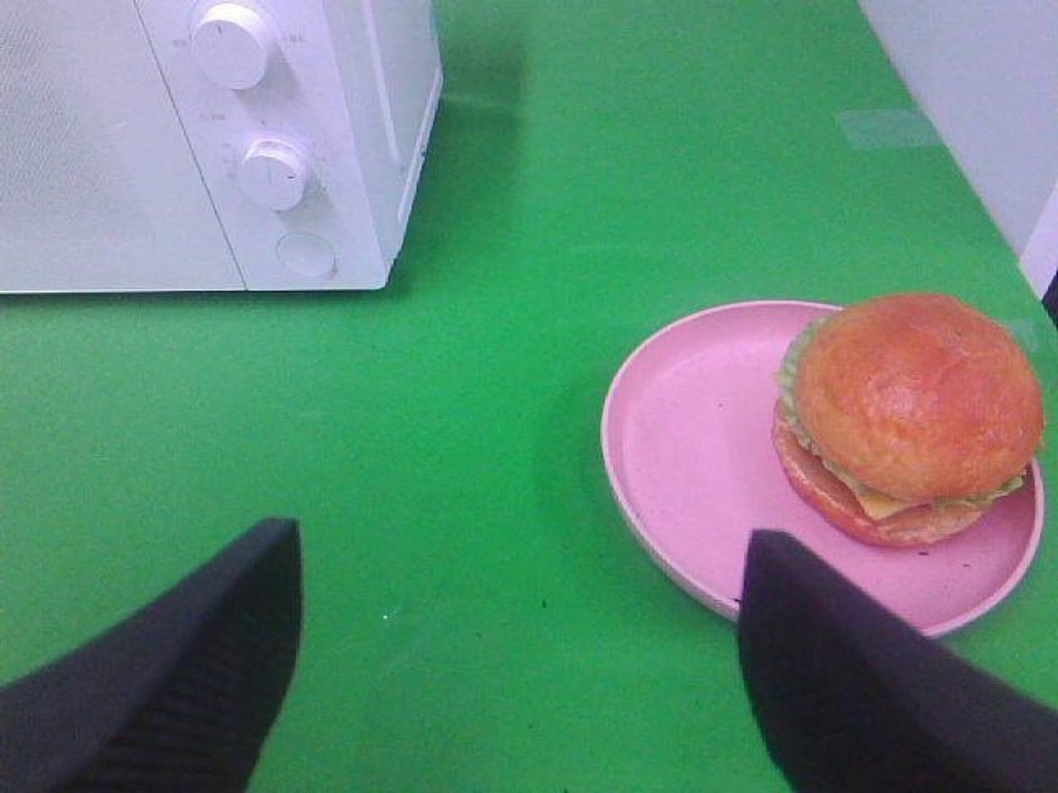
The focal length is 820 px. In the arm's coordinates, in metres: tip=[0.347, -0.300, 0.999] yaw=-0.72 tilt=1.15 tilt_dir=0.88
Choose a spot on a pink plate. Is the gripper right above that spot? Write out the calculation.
Pink plate: at (695, 448)
Where the gripper would land: below the image
Error right in the image ~ 0.082 m
Error up in the image ~ 0.219 m
Image right, in the arm's axes = (cos(yaw), sin(yaw)) = (cos(-0.72), sin(-0.72)) = (0.752, -0.659)
Image up, in the arm's axes = (-sin(yaw), cos(yaw)) = (0.659, 0.752)
Move = error right * image right + error up * image up = 0.082 * (0.752, -0.659) + 0.219 * (0.659, 0.752) = (0.206, 0.111) m
Goal = tip + move = (0.347, -0.300) + (0.206, 0.111) = (0.553, -0.189) m
Length of the move = sqrt(0.206**2 + 0.111**2) = 0.234 m
Lined up (within 0.02 m)? 0.234 >= 0.02, so no
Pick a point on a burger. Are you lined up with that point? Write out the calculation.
Burger: at (913, 415)
Where the gripper would land: below the image
Error right in the image ~ 0.151 m
Error up in the image ~ 0.159 m
Image right, in the arm's axes = (cos(yaw), sin(yaw)) = (cos(-0.72), sin(-0.72)) = (0.752, -0.659)
Image up, in the arm's axes = (-sin(yaw), cos(yaw)) = (0.659, 0.752)
Move = error right * image right + error up * image up = 0.151 * (0.752, -0.659) + 0.159 * (0.659, 0.752) = (0.218, 0.020) m
Goal = tip + move = (0.347, -0.300) + (0.218, 0.020) = (0.565, -0.280) m
Length of the move = sqrt(0.218**2 + 0.020**2) = 0.219 m
Lined up (within 0.02 m)? 0.219 >= 0.02, so no
